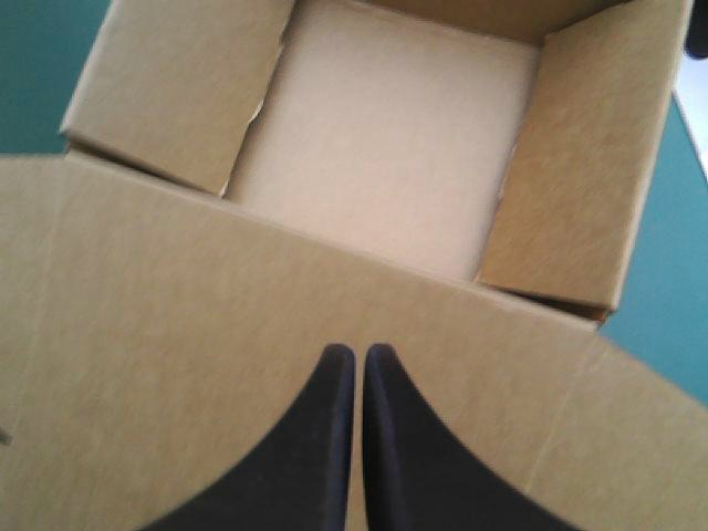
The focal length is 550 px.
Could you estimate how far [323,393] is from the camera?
0.095m

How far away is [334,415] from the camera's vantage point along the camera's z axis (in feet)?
0.289

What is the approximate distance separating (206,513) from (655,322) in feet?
1.130

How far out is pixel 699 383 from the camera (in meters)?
0.332

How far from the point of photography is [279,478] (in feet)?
0.231

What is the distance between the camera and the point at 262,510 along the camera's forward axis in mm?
62

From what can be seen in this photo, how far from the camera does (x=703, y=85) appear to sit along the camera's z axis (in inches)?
14.17

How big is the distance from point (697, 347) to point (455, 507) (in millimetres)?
338

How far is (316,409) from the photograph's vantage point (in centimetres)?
8.9

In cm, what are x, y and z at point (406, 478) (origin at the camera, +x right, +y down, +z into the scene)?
(0.7, 3.1, 7.1)

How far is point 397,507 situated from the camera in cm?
6.4

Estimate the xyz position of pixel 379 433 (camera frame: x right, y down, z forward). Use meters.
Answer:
(0.004, 0.030, 0.085)

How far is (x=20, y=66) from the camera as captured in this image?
39.3 cm

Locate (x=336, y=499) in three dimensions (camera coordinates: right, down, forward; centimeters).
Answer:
(-0.2, 3.2, 6.7)

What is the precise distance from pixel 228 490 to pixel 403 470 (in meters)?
0.023
